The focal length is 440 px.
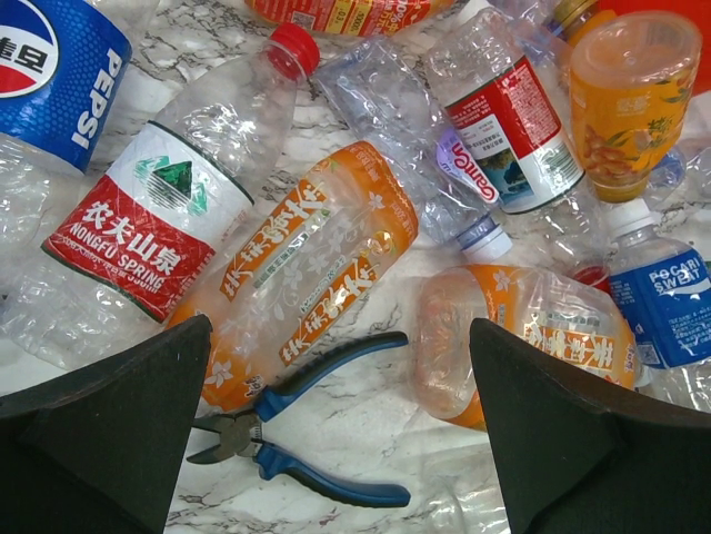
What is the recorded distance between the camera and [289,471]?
262 mm

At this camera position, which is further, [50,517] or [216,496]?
[216,496]

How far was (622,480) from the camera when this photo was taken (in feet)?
0.21

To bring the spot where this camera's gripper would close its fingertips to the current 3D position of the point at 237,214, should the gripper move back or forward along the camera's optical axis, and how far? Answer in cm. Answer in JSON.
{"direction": "forward", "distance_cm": 9.3}

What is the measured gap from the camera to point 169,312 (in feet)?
0.77

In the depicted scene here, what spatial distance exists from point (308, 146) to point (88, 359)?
18.6 centimetres

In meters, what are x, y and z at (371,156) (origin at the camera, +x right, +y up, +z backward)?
(0.008, 0.071, -0.267)

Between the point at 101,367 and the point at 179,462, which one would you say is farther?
the point at 179,462

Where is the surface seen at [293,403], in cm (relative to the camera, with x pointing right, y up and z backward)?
(-4.3, -8.6, -28.6)

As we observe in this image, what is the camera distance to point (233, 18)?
0.954 feet

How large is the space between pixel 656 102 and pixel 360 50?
0.582 ft

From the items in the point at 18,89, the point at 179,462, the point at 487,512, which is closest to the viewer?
the point at 179,462

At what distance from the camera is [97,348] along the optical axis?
0.22 meters

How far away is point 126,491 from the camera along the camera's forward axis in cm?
9.6

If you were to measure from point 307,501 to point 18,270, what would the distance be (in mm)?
214

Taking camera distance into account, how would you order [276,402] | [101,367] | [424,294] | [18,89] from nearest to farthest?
[101,367] < [18,89] < [276,402] < [424,294]

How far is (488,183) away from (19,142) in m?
0.27

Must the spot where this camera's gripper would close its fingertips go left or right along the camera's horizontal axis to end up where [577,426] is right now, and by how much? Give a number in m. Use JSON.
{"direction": "right", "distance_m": 0.046}

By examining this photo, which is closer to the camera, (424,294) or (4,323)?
(4,323)

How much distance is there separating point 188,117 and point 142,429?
174mm

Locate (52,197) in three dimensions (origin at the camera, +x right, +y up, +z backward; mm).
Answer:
(-152, 37, -214)

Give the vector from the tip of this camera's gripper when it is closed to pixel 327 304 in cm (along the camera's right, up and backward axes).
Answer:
(-1.3, -0.1, -12.0)

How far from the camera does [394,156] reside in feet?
1.00

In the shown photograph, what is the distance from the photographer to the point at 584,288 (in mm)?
301

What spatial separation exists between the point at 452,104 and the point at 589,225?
0.445ft

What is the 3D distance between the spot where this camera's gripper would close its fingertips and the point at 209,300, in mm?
116

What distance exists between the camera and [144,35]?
10.69 inches
